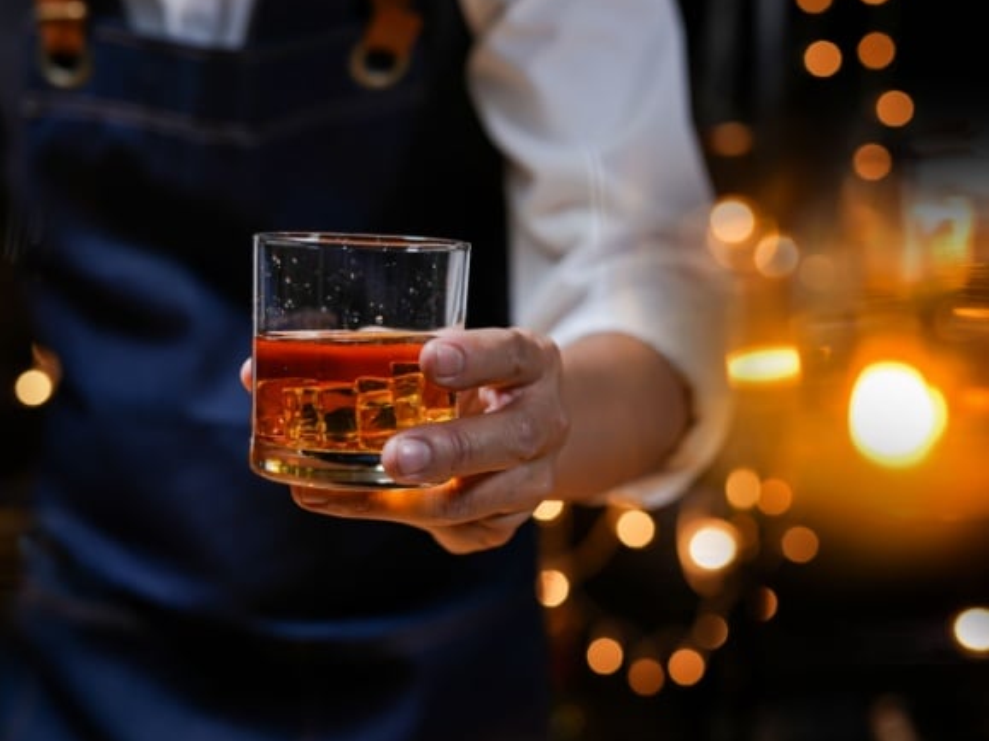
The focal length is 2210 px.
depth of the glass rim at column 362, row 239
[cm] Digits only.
88.6
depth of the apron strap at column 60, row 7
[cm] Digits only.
108.8
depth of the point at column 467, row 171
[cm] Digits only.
110.4
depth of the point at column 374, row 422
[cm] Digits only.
88.0
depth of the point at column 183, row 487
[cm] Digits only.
113.5
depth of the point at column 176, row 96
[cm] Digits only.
106.7
